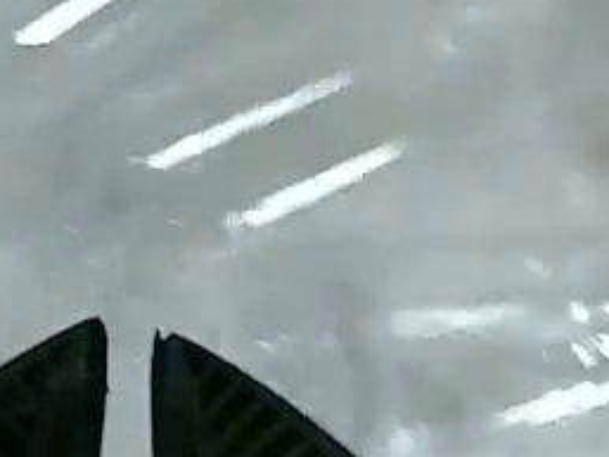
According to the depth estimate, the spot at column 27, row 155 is 21.5cm from the camera.
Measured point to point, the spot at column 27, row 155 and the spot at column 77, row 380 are 10.1cm apart.
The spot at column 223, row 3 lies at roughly 22.0cm from the camera.
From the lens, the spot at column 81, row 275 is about 22.0cm away.
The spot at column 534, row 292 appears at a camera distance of 23.7cm.
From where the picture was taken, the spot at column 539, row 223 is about 23.7cm away.
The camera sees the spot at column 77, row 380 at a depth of 12.5cm.
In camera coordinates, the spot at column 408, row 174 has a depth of 22.9cm.
